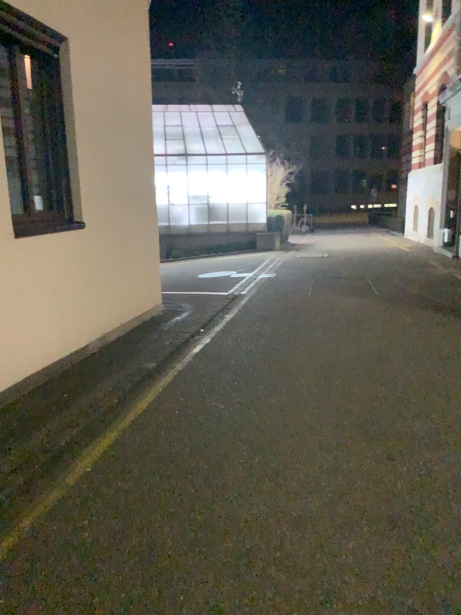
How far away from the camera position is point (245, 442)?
3.30 metres

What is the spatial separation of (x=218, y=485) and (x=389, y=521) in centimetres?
90

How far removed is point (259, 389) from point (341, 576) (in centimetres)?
222

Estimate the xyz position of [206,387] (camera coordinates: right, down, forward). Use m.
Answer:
(-0.20, 0.73, 4.33)

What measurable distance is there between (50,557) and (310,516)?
1.21 m

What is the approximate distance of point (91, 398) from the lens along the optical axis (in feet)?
13.4

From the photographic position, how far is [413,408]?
3691 mm

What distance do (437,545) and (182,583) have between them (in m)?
1.12

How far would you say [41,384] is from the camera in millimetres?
4309

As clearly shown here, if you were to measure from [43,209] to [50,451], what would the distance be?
2.43 meters

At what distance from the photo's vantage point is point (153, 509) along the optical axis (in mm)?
2602

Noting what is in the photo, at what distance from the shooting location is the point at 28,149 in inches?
181

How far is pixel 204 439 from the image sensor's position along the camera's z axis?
3.36 meters

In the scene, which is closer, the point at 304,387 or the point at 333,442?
the point at 333,442

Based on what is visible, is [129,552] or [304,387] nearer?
[129,552]

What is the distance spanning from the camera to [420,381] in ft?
13.8

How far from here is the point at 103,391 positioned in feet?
13.9

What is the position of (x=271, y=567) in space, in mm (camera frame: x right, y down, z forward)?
(175, 1115, 2137)

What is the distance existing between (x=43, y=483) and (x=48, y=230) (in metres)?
2.41

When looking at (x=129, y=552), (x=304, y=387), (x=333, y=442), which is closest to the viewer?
(x=129, y=552)

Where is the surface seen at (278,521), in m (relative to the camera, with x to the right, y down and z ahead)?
(0.24, 1.06, 2.44)

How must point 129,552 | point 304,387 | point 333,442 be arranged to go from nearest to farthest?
1. point 129,552
2. point 333,442
3. point 304,387
